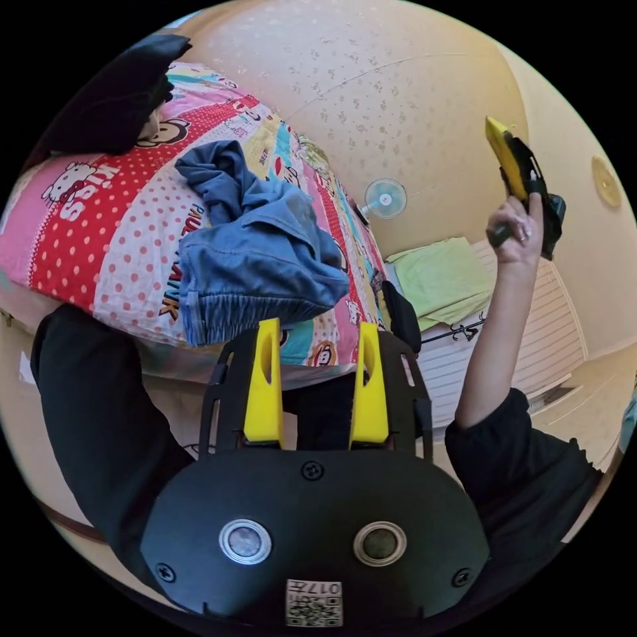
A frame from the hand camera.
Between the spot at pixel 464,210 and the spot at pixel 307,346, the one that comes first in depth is the spot at pixel 307,346.
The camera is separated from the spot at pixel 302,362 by 33.0 centimeters.
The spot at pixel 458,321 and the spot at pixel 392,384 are 228.7 centimeters apart.
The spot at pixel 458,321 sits 179.1 centimeters from the camera.
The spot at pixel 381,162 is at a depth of 113.7 centimeters.
